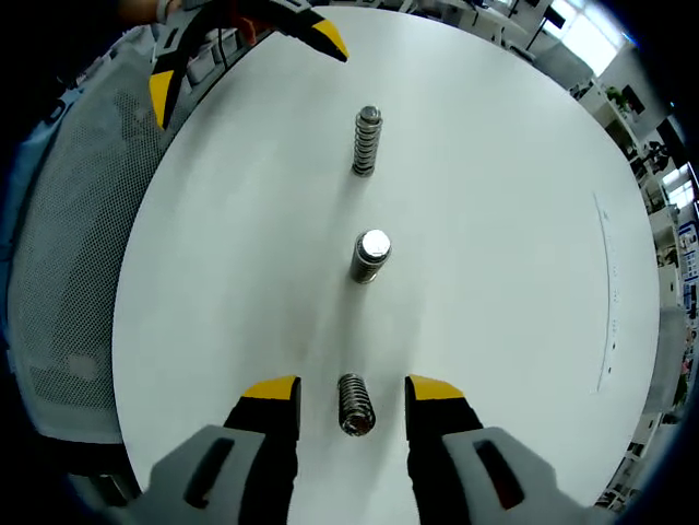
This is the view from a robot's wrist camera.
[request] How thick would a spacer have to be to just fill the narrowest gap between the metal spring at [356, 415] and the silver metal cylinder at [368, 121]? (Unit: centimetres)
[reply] 14
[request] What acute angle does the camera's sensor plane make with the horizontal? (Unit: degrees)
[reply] 13
